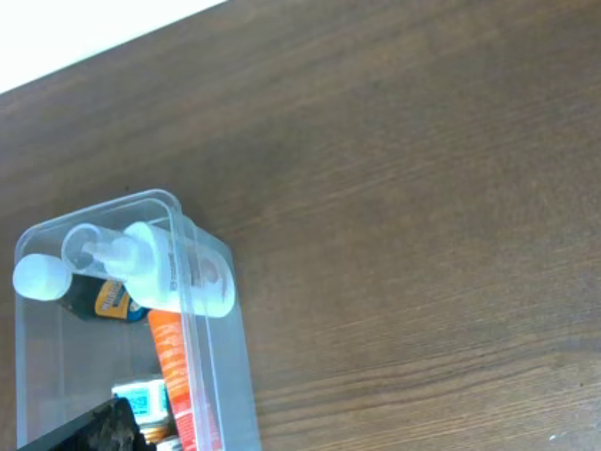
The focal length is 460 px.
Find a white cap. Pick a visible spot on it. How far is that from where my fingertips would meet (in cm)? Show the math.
Where the fingertips would meet: at (356, 425), depth ≈ 9.5 cm
White cap: at (42, 277), depth ≈ 30.5 cm
Ahead = object depth - fingertip depth = 30.5 - 9.5 = 21.0 cm
Right of the fingertips ≈ -20.9 cm
Down from the fingertips ≈ -2.0 cm
Total distance = √(ahead² + right² + down²) = √(21.0² + (-20.9)² + (-2.0)²) = 29.7 cm
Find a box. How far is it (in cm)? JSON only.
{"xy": [80, 356], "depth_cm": 36.6}
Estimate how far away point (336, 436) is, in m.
0.35
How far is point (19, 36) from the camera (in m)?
0.46
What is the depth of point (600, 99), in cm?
36.7
